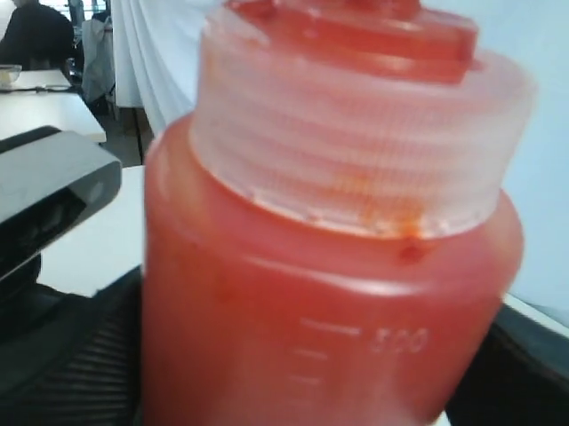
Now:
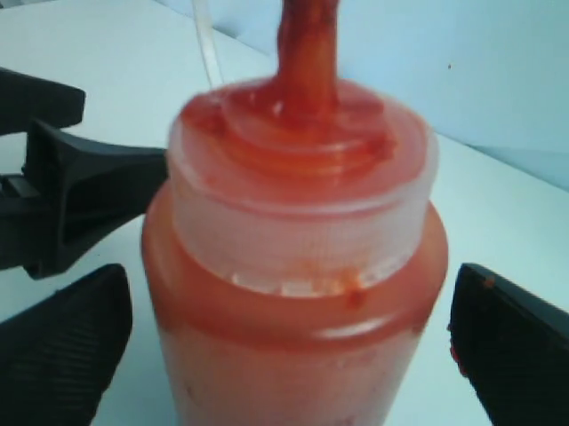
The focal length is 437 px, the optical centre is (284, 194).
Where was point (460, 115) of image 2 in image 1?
[526, 287]
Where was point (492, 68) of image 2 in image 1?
[546, 252]
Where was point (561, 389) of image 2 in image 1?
on the gripper
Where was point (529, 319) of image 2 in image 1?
on the gripper
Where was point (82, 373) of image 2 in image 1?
on the gripper
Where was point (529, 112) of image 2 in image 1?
out of view
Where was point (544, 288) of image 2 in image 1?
out of view
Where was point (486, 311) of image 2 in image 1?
on the gripper
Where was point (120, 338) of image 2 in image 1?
on the gripper
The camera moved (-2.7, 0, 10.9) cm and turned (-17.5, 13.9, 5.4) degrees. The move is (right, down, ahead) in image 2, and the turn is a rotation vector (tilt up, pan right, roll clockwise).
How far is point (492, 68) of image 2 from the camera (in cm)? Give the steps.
Match in image 1: (546, 252)
Lens distortion: small
Without the rotation = (546, 252) rotated by (17.5, -13.9, -5.4) degrees = (418, 100)
Parallax in x = 418 - 492 = -74 px
Pixels from centre = 418 - 284 = 134 px
Depth = (focal length × move right - pixels from centre × move ahead) / parallax = (437 × (-2.7) - 134 × 10.9) / (-74) = (-1179.9 - 1460.6) / (-74) = -2640.5 / (-74) = 35.7 cm
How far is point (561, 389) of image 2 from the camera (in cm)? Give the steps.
Match in image 1: it moves with the camera, so can't triangulate
Depth ≈ 6.5 cm
